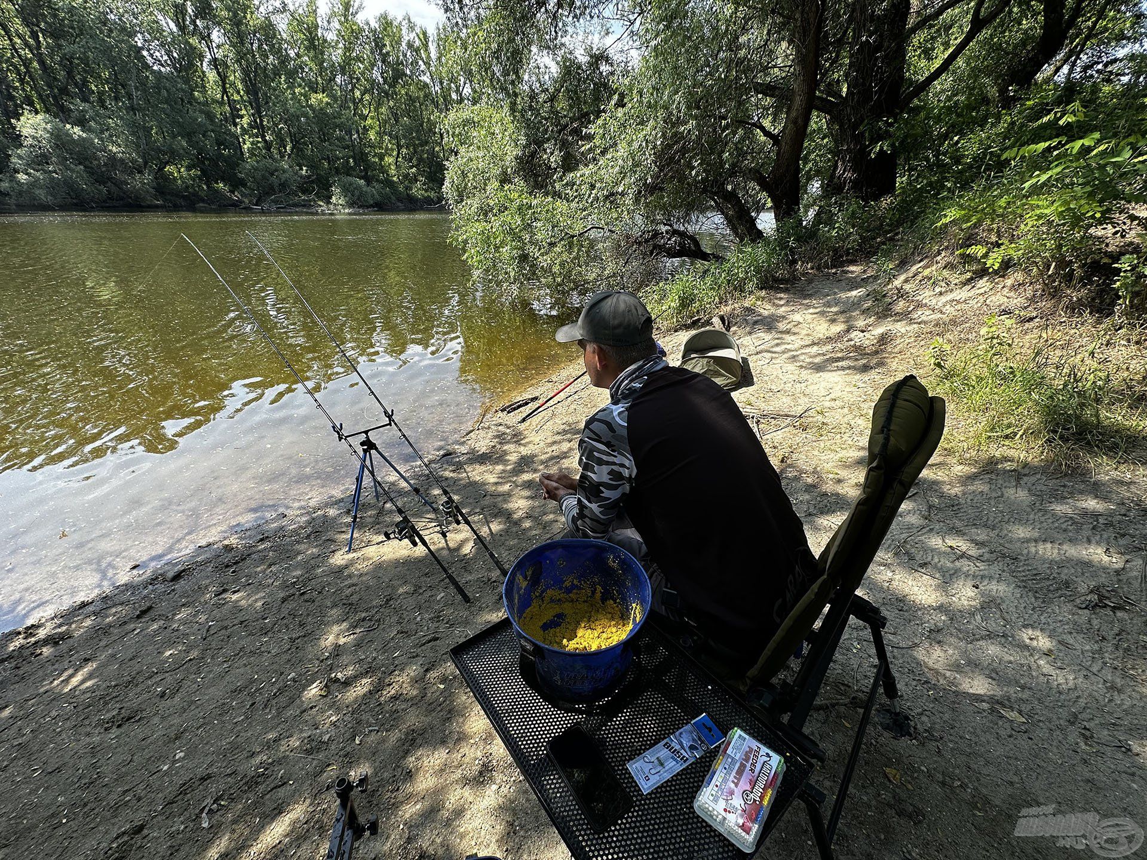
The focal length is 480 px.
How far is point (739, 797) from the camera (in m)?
1.309
